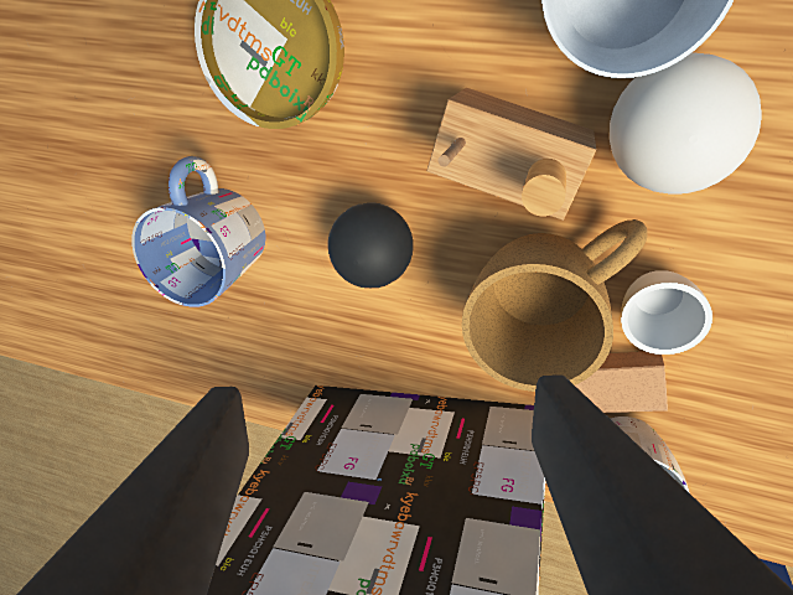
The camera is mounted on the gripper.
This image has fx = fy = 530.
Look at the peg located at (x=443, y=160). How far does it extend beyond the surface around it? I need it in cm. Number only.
4.2
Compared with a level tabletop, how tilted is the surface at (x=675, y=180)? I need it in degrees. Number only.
40
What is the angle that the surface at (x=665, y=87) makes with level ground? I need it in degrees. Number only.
49
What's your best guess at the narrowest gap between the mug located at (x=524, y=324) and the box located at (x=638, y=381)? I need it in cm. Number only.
2.2
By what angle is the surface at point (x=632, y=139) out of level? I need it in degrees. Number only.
48
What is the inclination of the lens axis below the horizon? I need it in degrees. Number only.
58
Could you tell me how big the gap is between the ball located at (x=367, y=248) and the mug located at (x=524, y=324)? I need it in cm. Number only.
4.5
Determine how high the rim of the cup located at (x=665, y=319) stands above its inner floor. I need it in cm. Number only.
3.2
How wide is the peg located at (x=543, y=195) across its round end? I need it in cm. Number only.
2.0
